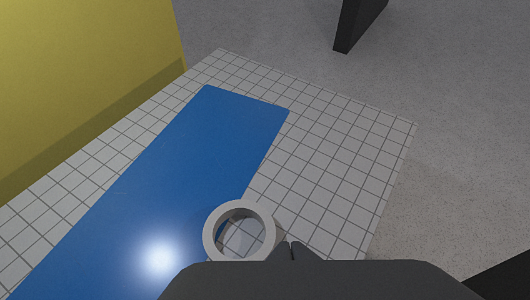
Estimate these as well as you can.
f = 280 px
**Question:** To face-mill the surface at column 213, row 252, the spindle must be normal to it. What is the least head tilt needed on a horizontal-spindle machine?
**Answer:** Approx. 90 degrees

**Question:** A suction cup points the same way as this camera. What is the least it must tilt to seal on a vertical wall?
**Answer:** Approx. 51 degrees

